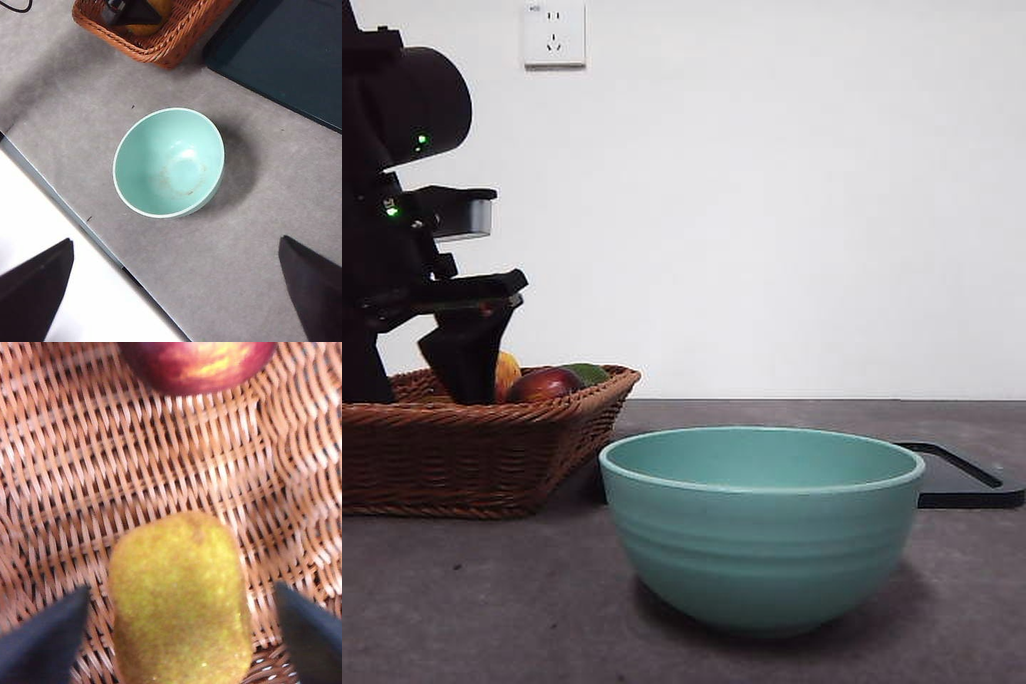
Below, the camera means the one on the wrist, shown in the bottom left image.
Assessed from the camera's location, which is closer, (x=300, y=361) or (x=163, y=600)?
(x=163, y=600)

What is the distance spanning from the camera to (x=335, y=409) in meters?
0.13

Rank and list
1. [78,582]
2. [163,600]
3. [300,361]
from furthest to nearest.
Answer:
[78,582] > [300,361] > [163,600]

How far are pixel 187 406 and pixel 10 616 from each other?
0.422 ft

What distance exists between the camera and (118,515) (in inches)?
6.21

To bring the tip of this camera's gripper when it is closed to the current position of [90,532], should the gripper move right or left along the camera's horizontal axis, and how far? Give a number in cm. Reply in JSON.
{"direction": "left", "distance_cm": 4.4}

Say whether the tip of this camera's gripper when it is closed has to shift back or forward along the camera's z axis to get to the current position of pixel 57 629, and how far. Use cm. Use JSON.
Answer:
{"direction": "back", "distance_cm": 2.6}

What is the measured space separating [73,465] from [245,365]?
9.0 centimetres

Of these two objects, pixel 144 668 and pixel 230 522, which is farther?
pixel 230 522

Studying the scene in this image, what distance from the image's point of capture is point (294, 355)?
137 millimetres

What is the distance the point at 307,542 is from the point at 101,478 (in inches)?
4.13

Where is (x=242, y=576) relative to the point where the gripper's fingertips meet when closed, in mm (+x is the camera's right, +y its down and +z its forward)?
(21, -7, -6)

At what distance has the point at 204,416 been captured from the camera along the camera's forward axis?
0.532 ft

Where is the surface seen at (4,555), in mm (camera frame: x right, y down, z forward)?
(-76, 19, 151)

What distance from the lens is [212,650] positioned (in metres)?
0.11

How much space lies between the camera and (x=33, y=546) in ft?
0.51

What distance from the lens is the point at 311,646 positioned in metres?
0.09

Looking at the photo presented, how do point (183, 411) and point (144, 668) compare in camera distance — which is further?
point (183, 411)

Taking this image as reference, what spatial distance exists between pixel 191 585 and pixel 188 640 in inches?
0.71

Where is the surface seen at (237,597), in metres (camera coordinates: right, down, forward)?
(0.023, 0.029, 0.111)

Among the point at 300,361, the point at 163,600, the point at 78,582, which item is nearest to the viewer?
the point at 163,600

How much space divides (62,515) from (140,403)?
0.219 feet

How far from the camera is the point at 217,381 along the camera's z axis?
5.04 inches

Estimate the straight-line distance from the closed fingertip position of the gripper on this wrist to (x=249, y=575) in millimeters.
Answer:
48

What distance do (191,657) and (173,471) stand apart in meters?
0.09

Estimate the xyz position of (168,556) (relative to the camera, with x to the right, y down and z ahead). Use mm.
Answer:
(-1, 15, 108)

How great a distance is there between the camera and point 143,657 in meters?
0.11
